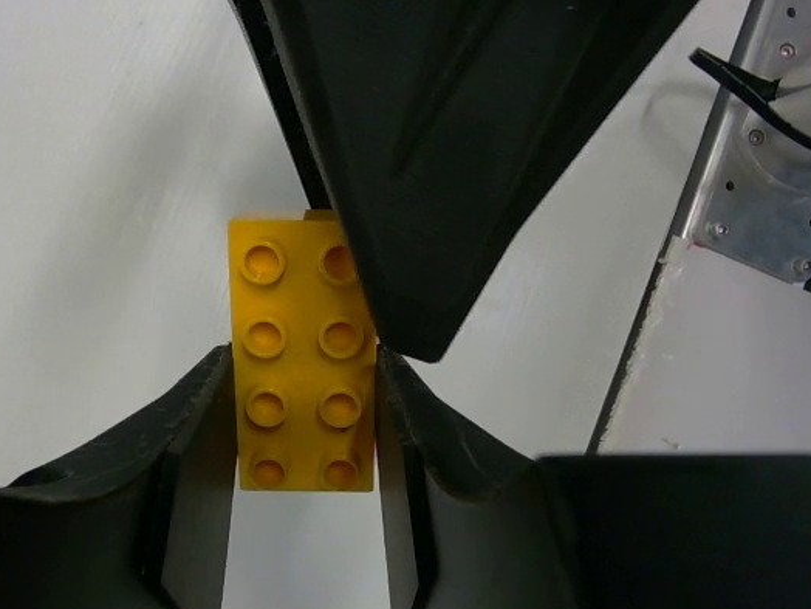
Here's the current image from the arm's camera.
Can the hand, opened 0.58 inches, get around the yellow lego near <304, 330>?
no
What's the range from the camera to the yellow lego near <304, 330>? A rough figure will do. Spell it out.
five inches
